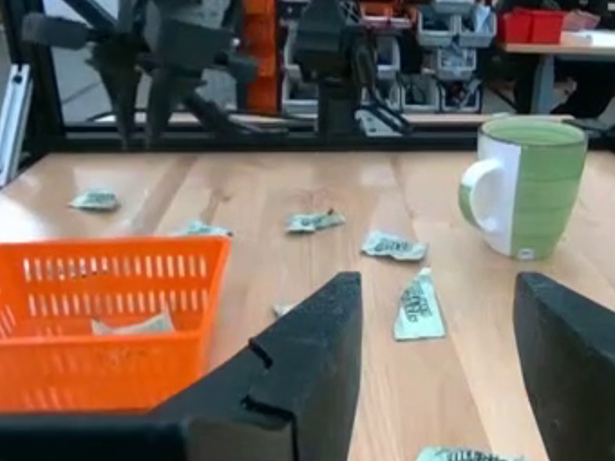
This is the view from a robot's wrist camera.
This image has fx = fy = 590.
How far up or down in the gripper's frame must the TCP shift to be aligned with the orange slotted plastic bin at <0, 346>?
down: 10.9 centimetres
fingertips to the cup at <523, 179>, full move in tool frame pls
right: 10.1 centimetres, then down: 9.0 centimetres, then forward: 33.4 centimetres
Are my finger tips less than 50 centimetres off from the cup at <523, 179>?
yes
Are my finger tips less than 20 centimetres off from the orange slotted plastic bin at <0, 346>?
no
